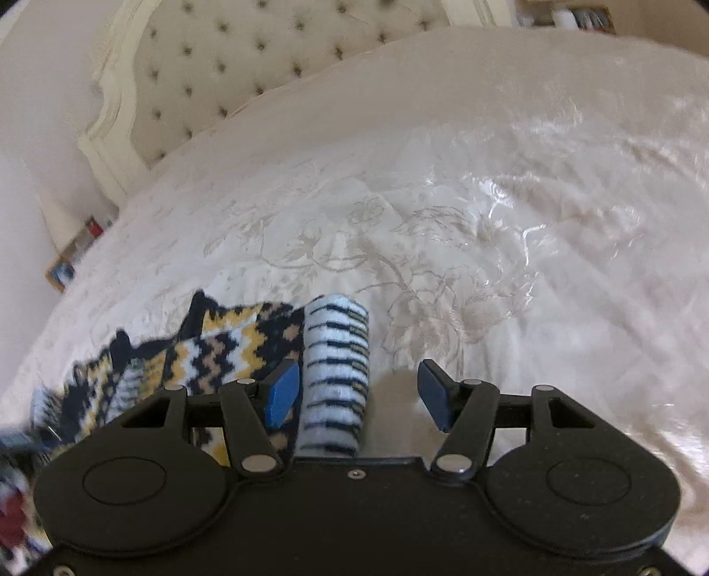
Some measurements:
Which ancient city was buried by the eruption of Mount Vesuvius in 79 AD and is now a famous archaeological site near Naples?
Pompeii

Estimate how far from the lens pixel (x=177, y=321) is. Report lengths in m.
0.294 metres

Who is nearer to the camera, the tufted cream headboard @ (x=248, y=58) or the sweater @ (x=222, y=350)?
The sweater

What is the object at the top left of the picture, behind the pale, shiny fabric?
It is a cream headboard with button tufting and a carved frame.

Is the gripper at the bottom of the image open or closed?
It is open.

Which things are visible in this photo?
The photo shows a bed with a shiny, pale floral cover, a tufted headboard, a patterned knitted garment, a black gripper and some small items in the background.

